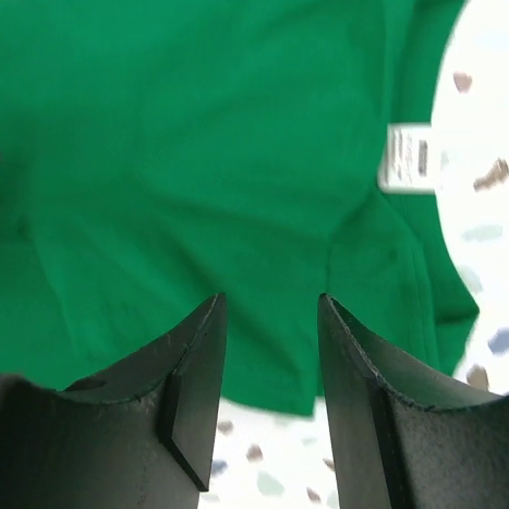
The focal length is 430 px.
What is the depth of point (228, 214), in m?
0.227
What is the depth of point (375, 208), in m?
0.215
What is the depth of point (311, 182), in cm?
21.6
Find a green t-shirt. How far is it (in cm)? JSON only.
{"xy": [190, 133], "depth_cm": 22.1}
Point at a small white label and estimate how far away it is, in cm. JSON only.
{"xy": [410, 168], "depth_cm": 21.7}
